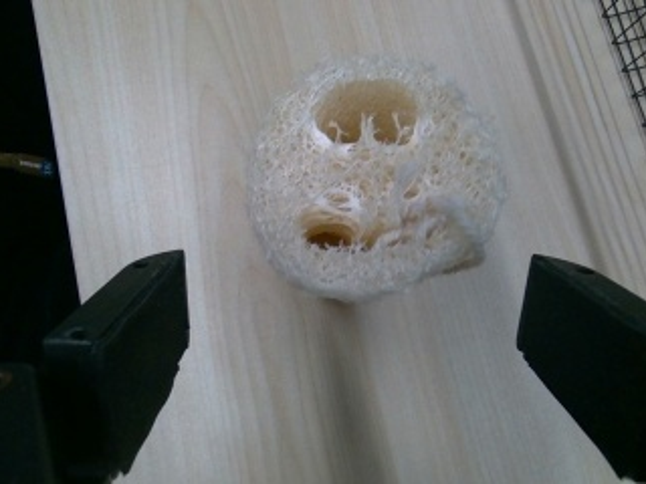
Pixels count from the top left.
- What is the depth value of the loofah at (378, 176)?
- 102 millimetres
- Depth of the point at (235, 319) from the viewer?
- 174 millimetres
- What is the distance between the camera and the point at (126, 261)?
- 177 millimetres
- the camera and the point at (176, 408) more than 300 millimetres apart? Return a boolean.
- false
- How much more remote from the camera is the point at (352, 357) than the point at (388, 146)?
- 69 millimetres
